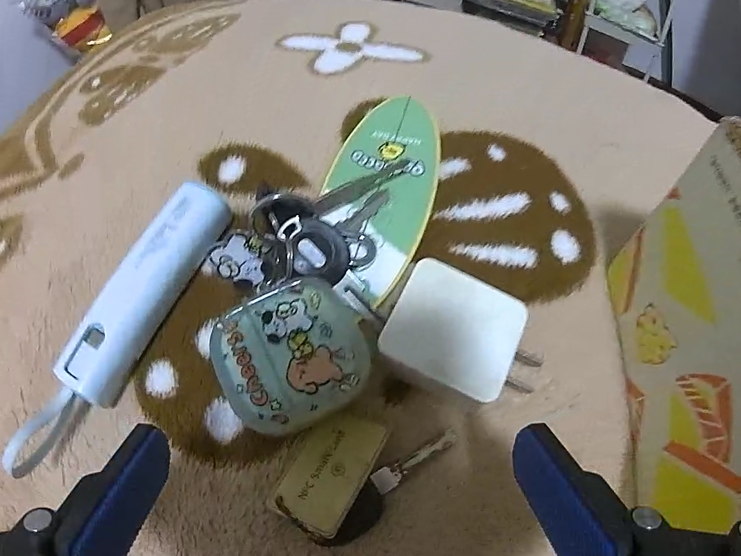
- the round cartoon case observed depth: 154 mm
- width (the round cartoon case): 56 mm
